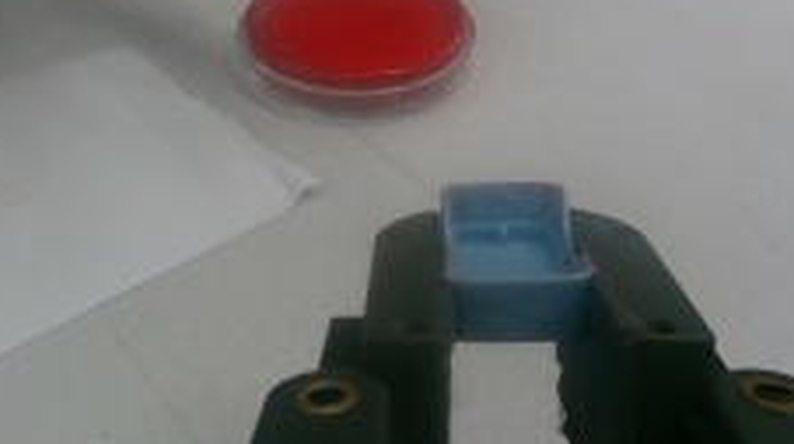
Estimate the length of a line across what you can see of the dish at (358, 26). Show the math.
Physical size ~ 7.8 cm
Opposite edges: (239, 33), (473, 33)
Size in the image = 473 - 239 = 234 px
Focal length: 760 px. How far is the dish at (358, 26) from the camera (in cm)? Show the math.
Depth = focal length * physical size / size in the image = 760 * 7.8 / 234 = 25.3 cm
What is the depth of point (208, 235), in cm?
20.3
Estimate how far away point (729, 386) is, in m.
0.070
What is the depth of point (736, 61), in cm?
27.6
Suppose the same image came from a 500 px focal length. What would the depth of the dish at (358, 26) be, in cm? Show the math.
Depth = focal length * physical size / size in the image = 500 * 7.8 / 234 = 16.7 cm
